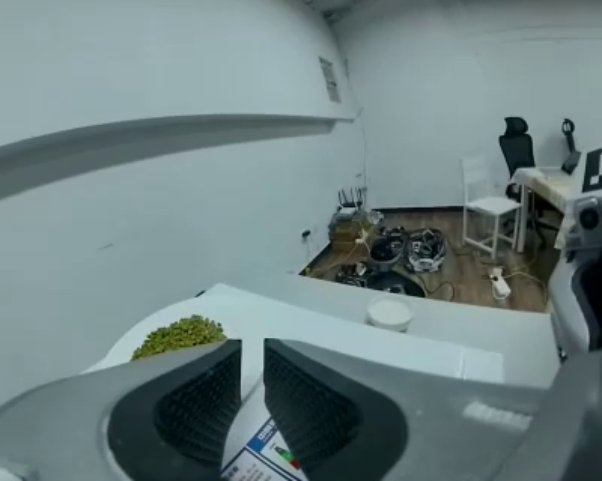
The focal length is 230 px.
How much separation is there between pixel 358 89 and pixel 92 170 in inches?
136.72

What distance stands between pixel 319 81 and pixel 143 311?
8.795ft

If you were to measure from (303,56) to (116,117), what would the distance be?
2.032 meters

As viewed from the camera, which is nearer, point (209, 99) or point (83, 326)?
point (83, 326)

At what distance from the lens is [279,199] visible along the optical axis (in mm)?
1838

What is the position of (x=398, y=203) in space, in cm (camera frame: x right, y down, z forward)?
(145.0, -53.4, 330.8)

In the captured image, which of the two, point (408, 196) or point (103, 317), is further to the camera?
point (408, 196)

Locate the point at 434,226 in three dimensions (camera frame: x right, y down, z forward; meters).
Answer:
(1.602, -0.159, 2.608)

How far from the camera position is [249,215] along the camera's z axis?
5.126ft

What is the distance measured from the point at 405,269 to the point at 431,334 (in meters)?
1.624

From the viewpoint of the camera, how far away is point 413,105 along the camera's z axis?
8.953 ft

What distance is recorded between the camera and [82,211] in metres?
0.697

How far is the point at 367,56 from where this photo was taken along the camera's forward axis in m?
2.721

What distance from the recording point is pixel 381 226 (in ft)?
9.850

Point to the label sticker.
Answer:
(274, 480)

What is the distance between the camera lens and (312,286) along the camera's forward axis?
73.5 cm

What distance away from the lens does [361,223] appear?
265.0cm

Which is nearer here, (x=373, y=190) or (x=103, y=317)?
(x=103, y=317)
